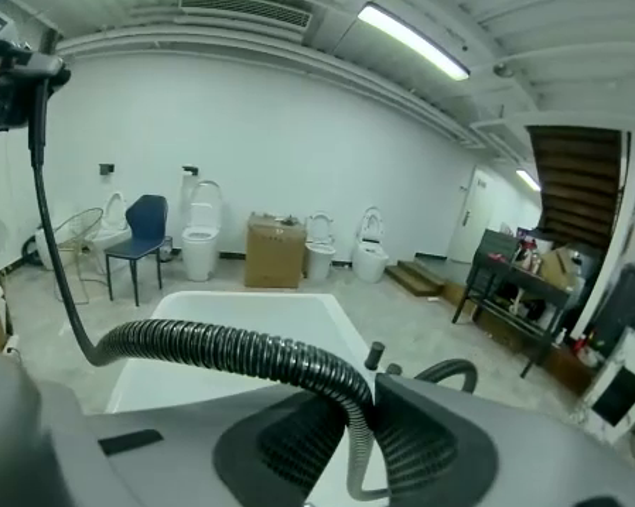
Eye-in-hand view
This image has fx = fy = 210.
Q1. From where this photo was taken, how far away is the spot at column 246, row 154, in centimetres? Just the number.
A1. 246.7

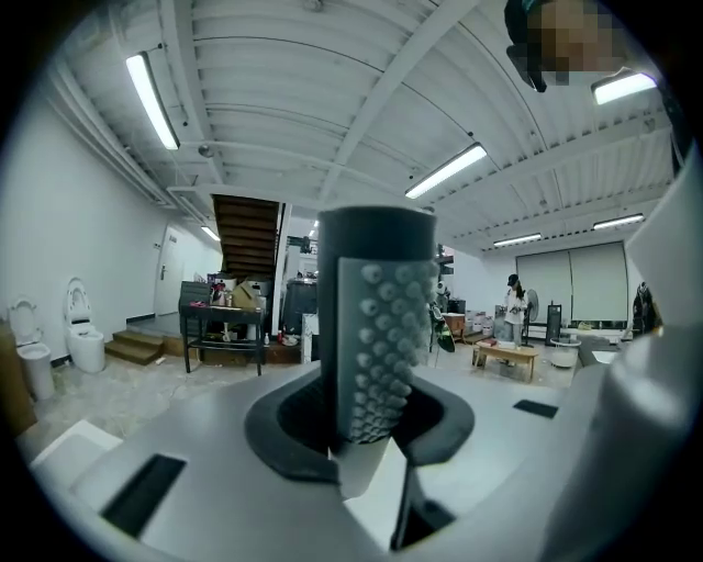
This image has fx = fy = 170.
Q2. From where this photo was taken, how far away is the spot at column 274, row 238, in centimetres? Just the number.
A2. 323.9

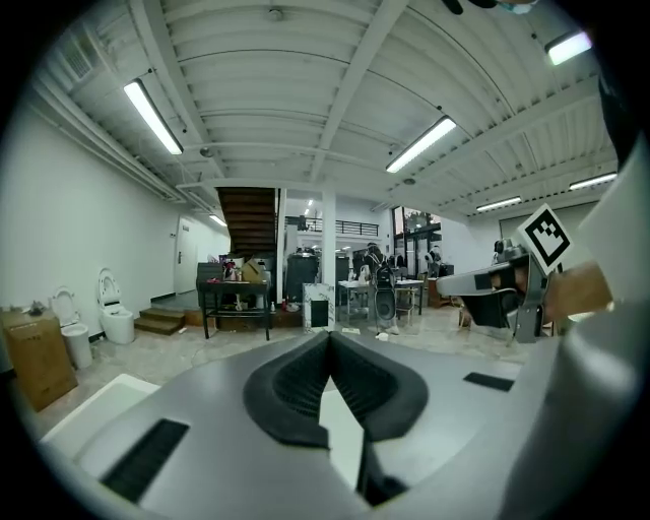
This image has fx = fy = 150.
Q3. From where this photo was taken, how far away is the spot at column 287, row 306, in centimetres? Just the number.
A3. 262.9

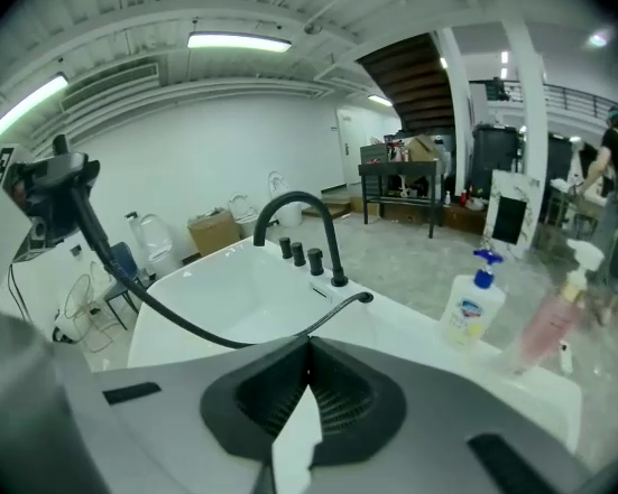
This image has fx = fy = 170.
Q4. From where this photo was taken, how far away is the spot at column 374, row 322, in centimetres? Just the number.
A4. 37.3

